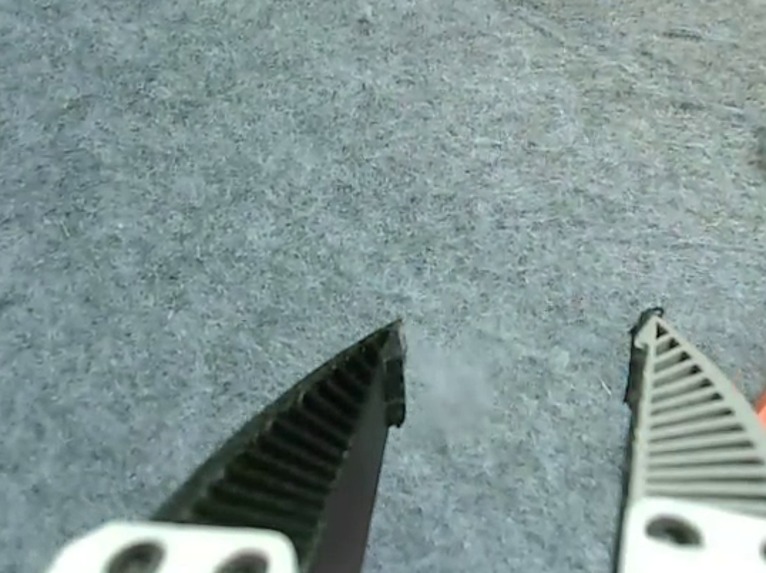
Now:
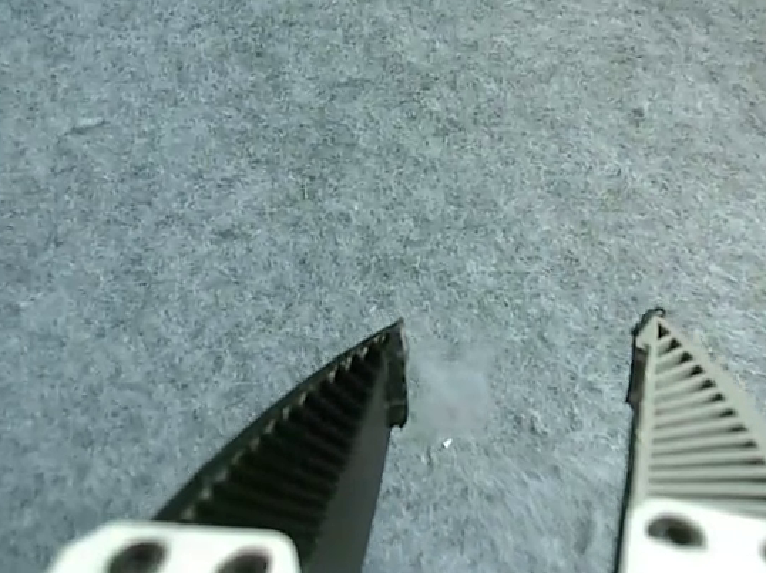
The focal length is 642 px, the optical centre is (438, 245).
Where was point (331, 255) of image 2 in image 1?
[111, 281]
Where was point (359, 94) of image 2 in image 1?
[84, 112]
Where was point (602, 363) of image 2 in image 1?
[405, 272]
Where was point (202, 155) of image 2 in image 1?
out of view
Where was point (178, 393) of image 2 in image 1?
[12, 472]
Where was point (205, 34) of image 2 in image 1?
out of view
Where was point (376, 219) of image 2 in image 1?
[144, 228]
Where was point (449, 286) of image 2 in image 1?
[237, 262]
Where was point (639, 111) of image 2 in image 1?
[365, 19]
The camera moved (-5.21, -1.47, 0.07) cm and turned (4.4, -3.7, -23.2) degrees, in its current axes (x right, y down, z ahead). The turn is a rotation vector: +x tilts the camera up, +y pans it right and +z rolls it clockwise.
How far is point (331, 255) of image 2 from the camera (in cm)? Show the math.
Match in image 1: (111, 281)
Lens distortion: small
Corrected for the turn = (111, 281) rotated by (-4.4, 3.7, 23.2) degrees = (163, 208)
Shift in x = 163 - 331 = -168 px
Pixels from centre = 163 - 438 = -275 px
Depth = (focal length * move right - pixels from centre * move ahead) / shift = (642 * (-5.21) - (-275) * 0.07) / (-168) = (-3344.82 - (-19.25)) / (-168) = -3325.57 / (-168) = 19.8 cm
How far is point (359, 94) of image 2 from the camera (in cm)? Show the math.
Match in image 1: (84, 112)
Lens distortion: small
Corrected for the turn = (84, 112) rotated by (-4.4, 3.7, 23.2) degrees = (208, 51)
Shift in x = 208 - 359 = -151 px
Pixels from centre = 208 - 438 = -230 px
Depth = (focal length * move right - pixels from centre * move ahead) / shift = (642 * (-5.21) - (-230) * 0.07) / (-151) = (-3344.82 - (-16.1)) / (-151) = -3328.72 / (-151) = 22.0 cm
